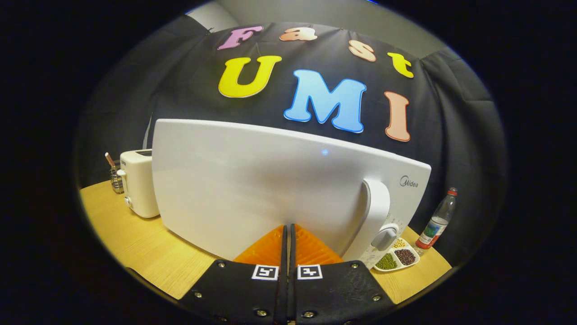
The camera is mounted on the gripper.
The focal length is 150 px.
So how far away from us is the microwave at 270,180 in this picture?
13.3 cm.

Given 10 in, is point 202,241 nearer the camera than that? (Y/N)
Y.

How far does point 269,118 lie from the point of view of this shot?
57.4 cm.

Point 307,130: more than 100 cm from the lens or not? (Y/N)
N.

